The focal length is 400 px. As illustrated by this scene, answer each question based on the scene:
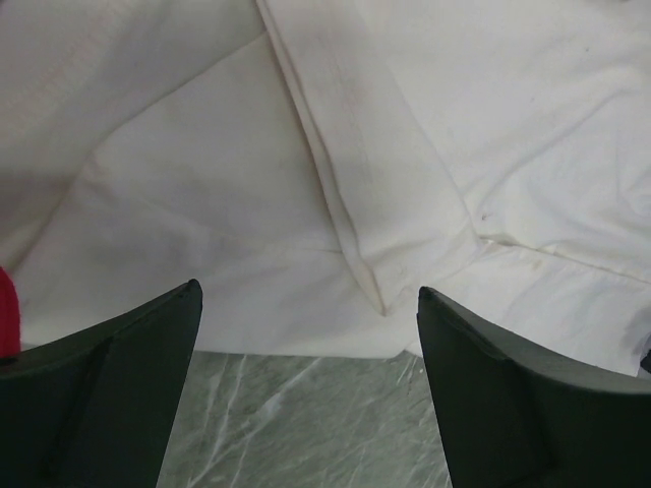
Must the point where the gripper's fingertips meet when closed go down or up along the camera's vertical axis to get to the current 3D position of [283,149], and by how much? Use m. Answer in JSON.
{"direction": "up", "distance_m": 0.063}

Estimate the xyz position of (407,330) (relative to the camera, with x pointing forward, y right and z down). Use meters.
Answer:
(0.272, 0.057, 0.058)

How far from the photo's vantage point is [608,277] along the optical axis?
39.6 cm

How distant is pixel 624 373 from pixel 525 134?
1.442 ft

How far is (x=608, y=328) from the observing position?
17.40 inches

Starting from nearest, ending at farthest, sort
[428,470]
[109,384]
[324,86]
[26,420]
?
[26,420] → [109,384] → [324,86] → [428,470]

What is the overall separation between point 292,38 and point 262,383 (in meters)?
0.18

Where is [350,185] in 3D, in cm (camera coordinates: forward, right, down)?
(21.0, 1.4, -3.2)

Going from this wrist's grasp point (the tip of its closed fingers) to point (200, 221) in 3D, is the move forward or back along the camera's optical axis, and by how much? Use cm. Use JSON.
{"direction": "forward", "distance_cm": 2.9}

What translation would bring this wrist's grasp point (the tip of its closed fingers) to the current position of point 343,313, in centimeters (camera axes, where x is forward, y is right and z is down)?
(9.0, 1.7, 2.3)

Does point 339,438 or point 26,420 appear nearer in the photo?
point 26,420

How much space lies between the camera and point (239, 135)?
173mm

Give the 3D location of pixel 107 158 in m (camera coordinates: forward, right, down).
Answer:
(0.152, -0.083, -0.034)

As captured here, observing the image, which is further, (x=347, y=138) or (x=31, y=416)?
(x=347, y=138)

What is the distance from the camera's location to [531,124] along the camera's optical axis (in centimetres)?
26.0

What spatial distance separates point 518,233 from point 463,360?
0.742 ft

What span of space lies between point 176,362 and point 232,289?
0.07 metres

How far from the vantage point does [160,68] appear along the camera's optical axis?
5.91 inches

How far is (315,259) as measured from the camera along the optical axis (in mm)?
216

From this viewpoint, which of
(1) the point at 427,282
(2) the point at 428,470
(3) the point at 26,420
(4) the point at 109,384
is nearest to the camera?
(3) the point at 26,420

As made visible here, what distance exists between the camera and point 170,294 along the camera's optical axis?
0.426ft

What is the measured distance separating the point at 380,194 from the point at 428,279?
0.250 ft

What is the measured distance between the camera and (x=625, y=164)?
1.098ft

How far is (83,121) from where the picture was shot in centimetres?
14.4

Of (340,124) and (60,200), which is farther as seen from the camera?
(340,124)

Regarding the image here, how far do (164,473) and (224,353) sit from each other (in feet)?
0.26

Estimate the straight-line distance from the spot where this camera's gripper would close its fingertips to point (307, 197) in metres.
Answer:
0.07
